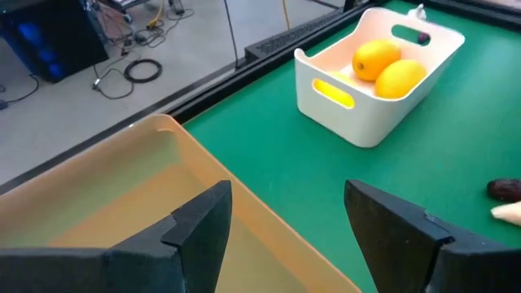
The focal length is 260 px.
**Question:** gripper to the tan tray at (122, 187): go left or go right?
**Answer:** The tan tray at (122, 187) lies to the gripper's left.

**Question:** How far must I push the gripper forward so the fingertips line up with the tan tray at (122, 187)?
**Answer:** Along where the gripper points, the separation between its tips and the tan tray at (122, 187) is 5.9 in.

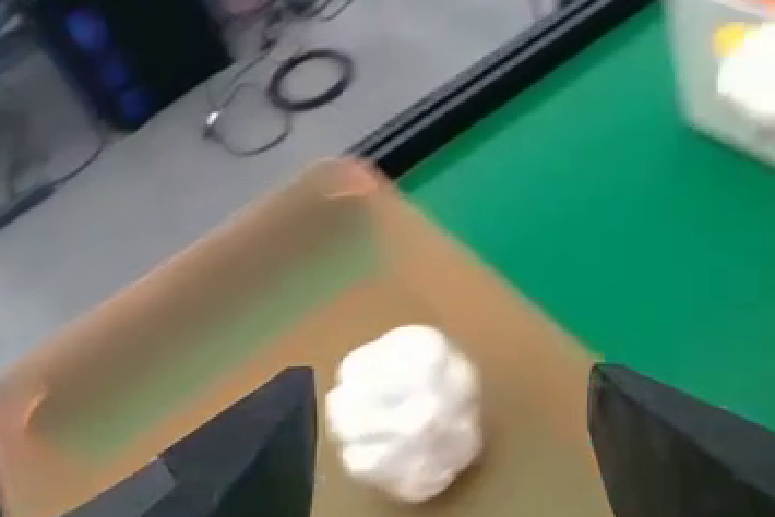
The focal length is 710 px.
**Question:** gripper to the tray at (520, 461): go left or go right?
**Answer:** The tray at (520, 461) lies to the gripper's right.

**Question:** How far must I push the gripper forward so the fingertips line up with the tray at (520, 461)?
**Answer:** Along where the gripper points, the separation between its tips and the tray at (520, 461) is 5.3 in.

